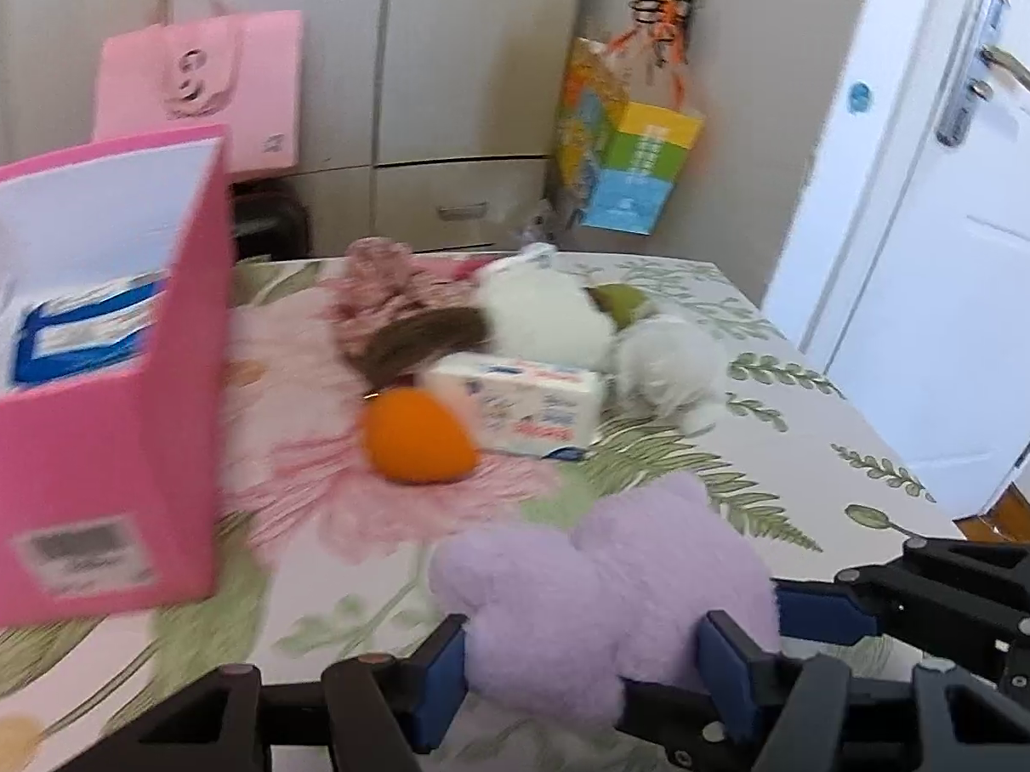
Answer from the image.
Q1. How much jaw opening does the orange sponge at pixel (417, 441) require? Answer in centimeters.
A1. 4.5

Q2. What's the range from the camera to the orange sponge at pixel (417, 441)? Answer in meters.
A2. 0.264

